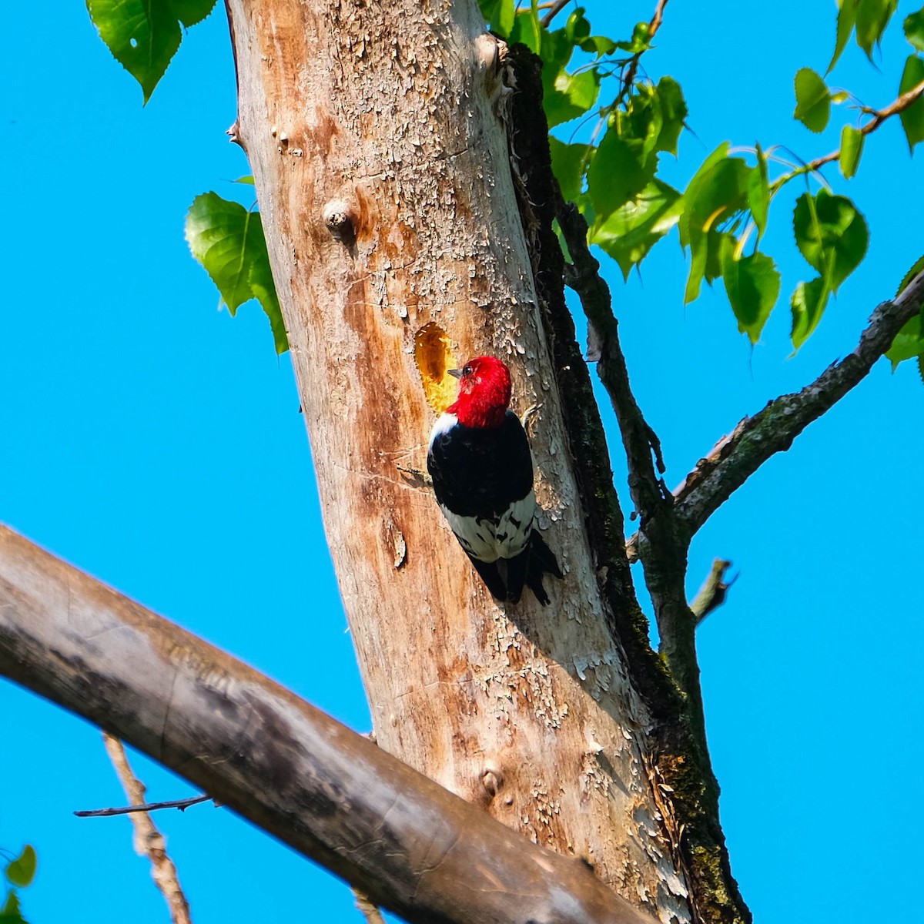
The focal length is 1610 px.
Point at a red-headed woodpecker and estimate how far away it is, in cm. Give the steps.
Position in the image: (490, 483)
Opposite edges: (466, 363), (516, 601)
Apparent span = √((516 − 466)² + (601 − 363)²) = 243 px
True span ≈ 20.0 cm
Depth = focal length × true span / apparent span = 1610 × 20.0 / 243 = 132.5 cm
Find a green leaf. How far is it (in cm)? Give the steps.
Position in the image: (234, 255)
Opposite edges: (200, 195), (287, 347)
Apparent span = √((287 − 200)² + (347 − 195)²) = 175 px
True span ≈ 16.6 cm
Depth = focal length × true span / apparent span = 1610 × 16.6 / 175 = 152.7 cm
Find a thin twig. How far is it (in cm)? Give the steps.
Position in the image: (144, 808)
Opposite edges: (75, 815), (211, 799)
Apparent span = √((211 − 75)² + (815 − 799)²) = 137 px
True span ≈ 10.7 cm
Depth = focal length × true span / apparent span = 1610 × 10.7 / 137 = 125.7 cm
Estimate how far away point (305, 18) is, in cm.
137.2
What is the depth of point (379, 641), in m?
1.317
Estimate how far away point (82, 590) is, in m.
1.122
